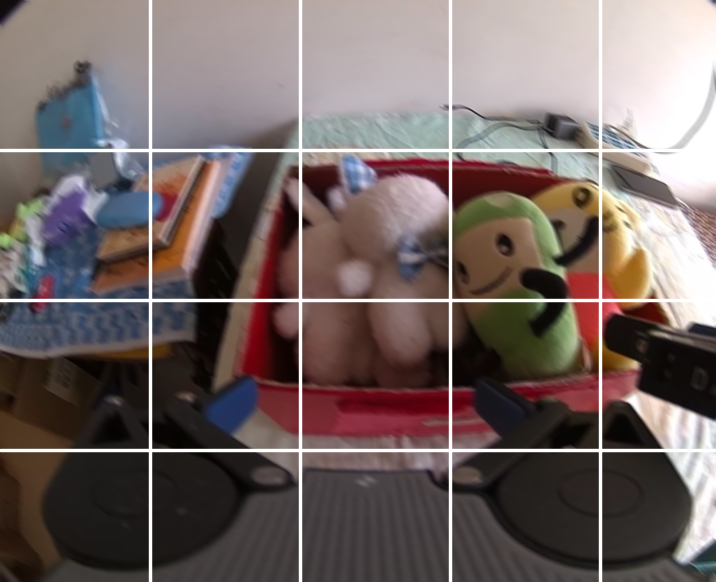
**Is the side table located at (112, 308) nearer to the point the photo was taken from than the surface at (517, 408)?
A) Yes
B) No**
B) No

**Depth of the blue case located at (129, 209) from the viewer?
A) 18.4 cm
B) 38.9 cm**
B) 38.9 cm

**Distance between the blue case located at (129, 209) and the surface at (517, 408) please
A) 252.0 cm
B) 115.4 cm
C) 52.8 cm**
C) 52.8 cm

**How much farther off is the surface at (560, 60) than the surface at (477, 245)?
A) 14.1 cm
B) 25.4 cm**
B) 25.4 cm

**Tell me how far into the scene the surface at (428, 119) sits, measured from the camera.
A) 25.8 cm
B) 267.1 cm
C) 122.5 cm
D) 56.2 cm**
D) 56.2 cm

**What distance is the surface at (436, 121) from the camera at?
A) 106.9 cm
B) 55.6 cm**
B) 55.6 cm

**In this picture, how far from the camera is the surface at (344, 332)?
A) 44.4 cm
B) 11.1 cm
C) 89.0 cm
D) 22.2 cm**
D) 22.2 cm

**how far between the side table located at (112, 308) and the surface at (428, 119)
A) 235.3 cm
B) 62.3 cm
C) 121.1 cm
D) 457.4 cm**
B) 62.3 cm

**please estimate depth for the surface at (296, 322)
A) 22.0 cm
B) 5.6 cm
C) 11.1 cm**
A) 22.0 cm

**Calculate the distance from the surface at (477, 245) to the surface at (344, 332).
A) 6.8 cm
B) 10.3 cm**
B) 10.3 cm

